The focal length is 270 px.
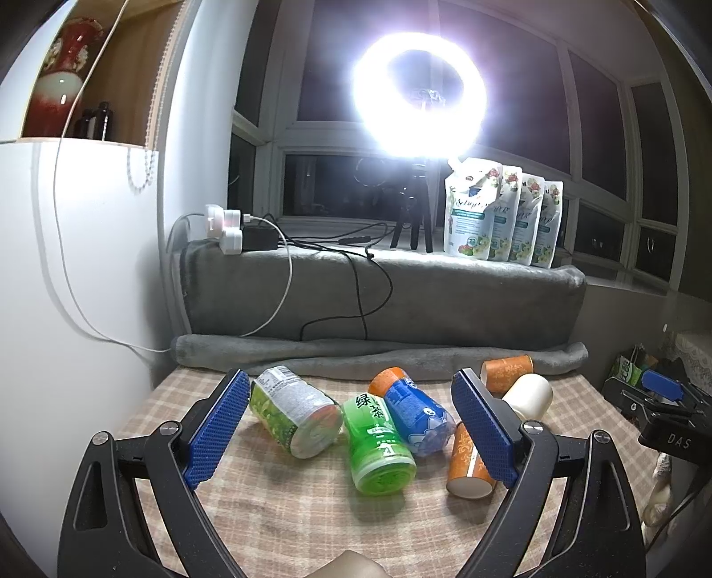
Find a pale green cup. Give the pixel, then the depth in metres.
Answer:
[293,411], 0.257 metres

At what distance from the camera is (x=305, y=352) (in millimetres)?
432

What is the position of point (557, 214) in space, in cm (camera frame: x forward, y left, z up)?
(49.7, -49.2, 19.5)

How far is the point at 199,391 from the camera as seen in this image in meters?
0.359

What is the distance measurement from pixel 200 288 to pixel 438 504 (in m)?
0.477

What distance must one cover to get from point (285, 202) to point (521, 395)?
44.25 inches

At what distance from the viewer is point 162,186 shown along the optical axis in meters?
0.379

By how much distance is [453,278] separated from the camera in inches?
16.87

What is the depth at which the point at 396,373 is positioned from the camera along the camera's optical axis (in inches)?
13.94

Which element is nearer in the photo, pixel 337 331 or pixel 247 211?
pixel 337 331

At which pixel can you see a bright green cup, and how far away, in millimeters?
(378, 444), 239 millimeters

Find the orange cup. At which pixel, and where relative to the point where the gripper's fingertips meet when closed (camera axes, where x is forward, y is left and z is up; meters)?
(467, 466), offset (0.084, -0.115, -0.133)

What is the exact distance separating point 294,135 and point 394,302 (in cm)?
92.7

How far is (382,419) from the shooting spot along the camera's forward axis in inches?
10.95

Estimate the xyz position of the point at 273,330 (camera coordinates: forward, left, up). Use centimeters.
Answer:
(45.6, 13.5, -5.9)

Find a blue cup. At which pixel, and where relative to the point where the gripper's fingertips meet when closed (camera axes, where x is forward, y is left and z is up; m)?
[416, 415], offset (0.155, -0.074, -0.102)

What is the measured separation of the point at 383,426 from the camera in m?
0.266

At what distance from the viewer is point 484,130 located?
3.277ft

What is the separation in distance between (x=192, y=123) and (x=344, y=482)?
2.201 feet

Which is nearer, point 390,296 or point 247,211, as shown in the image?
point 390,296

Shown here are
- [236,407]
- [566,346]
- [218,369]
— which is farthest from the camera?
[566,346]
